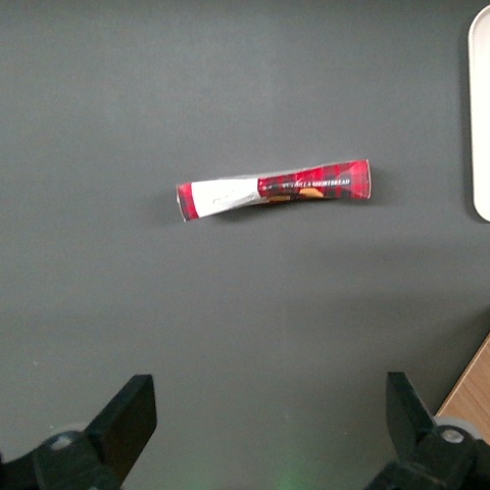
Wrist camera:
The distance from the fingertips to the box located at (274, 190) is 11.2 inches.
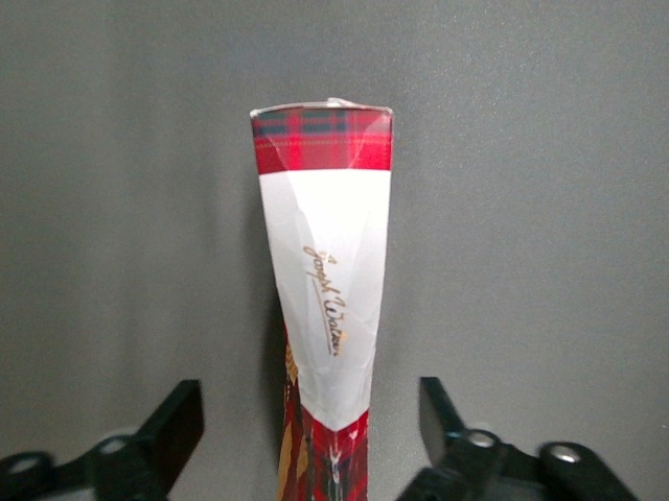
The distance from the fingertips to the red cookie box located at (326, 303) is 2.6 inches.
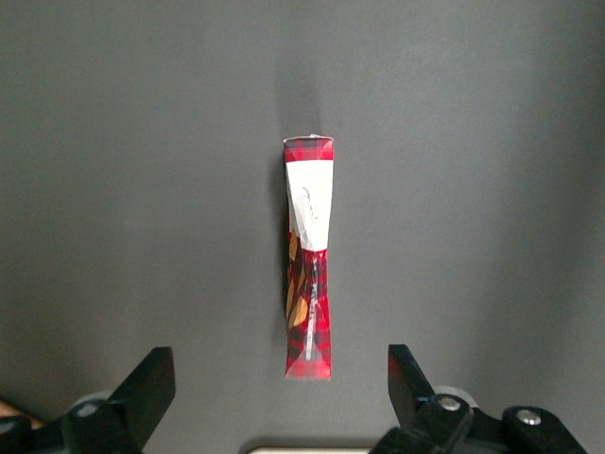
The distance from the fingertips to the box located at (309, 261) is 5.7 inches.
